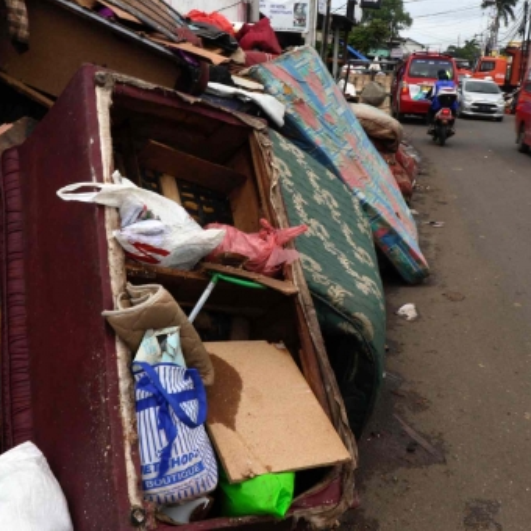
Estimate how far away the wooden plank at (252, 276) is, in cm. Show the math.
Edges: (200, 266), (298, 289)
True size ≈ 40.9 cm
Size in pixels = √((298 - 200)² + (289 - 266)²) = 101 px
Focal length ≈ 670 px
Depth = focal length × true size / size in pixels = 670 × 40.9 / 101 = 271.3 cm
